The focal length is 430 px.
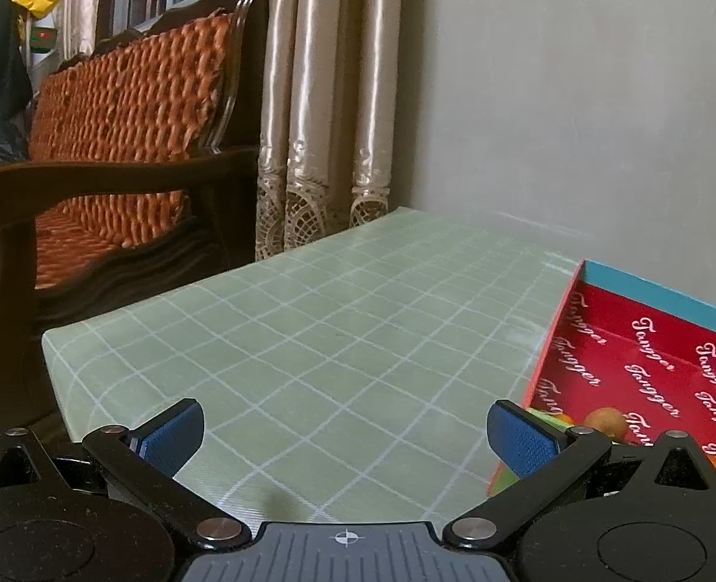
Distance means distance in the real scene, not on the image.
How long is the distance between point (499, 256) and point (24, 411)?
0.687 metres

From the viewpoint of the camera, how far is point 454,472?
201 millimetres

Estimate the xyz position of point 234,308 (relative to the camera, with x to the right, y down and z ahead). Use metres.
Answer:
(-0.096, 0.014, 0.330)

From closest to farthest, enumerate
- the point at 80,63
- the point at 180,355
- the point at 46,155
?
the point at 180,355 < the point at 80,63 < the point at 46,155

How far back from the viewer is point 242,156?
0.686m

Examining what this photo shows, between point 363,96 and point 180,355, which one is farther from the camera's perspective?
point 363,96

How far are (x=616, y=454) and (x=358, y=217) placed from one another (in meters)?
0.635

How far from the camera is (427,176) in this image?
69.6cm

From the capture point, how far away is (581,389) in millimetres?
266

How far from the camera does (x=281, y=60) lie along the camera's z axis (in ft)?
1.912

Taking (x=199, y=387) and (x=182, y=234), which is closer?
(x=199, y=387)

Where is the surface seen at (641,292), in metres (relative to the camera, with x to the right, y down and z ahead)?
(0.244, 0.000, 0.317)

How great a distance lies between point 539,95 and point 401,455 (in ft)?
1.799

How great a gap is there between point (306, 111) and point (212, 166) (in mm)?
178

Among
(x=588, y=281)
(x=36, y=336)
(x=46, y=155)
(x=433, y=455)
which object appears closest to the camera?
(x=433, y=455)

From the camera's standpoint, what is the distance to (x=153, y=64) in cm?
82.3

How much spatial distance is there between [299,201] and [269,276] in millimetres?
284

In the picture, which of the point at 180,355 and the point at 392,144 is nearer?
the point at 180,355

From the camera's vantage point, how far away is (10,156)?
4.227ft

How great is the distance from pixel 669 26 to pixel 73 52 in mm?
1954

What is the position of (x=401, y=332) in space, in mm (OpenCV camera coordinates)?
(32, 31, 321)

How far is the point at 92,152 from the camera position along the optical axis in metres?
0.992

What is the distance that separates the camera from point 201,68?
27.90 inches
